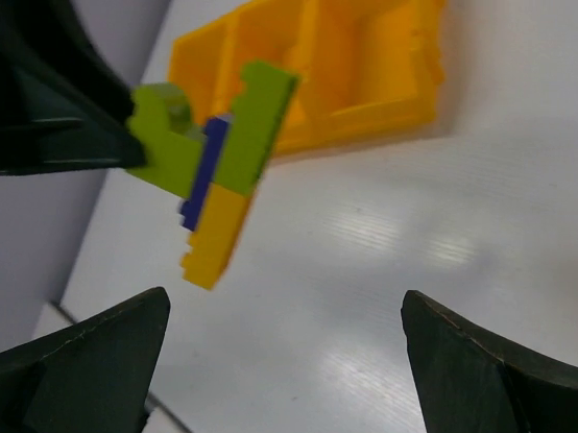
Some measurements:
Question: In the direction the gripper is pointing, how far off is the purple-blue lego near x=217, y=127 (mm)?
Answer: 86 mm ahead.

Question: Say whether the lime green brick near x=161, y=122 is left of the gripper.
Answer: Yes.

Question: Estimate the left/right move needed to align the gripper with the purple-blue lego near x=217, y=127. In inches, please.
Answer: Best guess: 1.3 in left.

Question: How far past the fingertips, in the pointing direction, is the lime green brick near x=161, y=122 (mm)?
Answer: 95 mm in the pointing direction.

